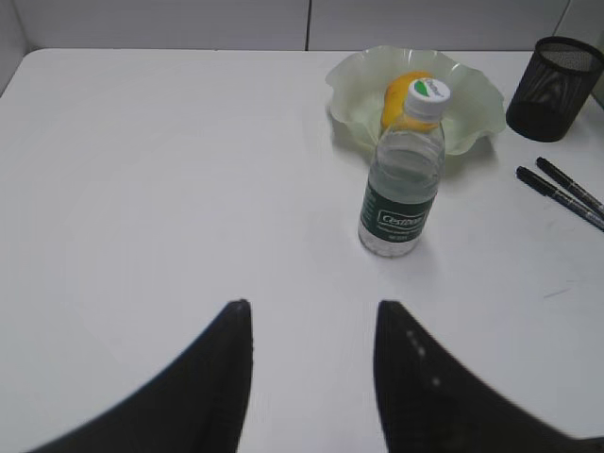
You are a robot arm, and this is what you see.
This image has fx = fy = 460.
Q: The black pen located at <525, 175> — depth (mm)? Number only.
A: 526
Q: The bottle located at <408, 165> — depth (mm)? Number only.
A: 364
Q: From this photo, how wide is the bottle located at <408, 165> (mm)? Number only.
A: 55
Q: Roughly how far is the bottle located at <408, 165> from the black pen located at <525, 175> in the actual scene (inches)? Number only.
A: 9.2
